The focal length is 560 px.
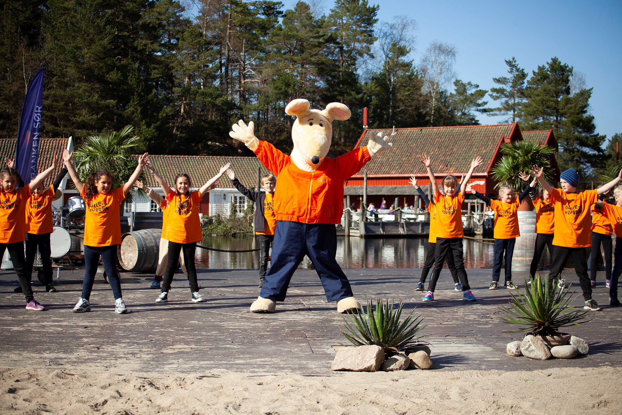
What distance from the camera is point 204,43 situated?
44.7 m

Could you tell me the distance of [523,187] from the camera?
54.1ft

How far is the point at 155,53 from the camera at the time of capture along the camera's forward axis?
143 ft

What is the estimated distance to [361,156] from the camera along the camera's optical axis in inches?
267

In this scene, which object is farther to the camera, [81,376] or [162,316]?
[162,316]

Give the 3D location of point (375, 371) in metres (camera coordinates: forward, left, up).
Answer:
(4.36, -0.50, -1.28)

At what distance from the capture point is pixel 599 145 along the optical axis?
50.1m

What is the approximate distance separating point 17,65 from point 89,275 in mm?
37037

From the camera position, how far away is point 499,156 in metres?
37.6

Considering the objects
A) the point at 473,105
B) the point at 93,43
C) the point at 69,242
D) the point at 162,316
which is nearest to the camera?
the point at 162,316

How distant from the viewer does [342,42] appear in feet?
167

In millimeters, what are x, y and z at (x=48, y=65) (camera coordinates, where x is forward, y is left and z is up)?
(38188, 17938, 9661)

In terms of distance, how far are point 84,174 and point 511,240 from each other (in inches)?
394

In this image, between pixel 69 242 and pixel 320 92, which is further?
pixel 320 92

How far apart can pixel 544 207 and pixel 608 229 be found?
46.8 inches

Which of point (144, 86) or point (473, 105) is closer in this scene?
point (144, 86)

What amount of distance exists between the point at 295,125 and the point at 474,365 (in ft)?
12.0

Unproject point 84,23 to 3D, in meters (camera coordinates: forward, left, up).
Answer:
(36.34, 14.71, 11.93)

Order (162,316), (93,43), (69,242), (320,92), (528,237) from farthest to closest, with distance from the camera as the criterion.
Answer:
(320,92) → (93,43) → (528,237) → (69,242) → (162,316)

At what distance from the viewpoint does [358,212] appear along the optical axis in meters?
31.1

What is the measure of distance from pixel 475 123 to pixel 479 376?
197 ft

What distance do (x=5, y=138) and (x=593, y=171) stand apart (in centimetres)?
4899

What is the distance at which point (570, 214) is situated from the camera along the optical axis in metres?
7.03
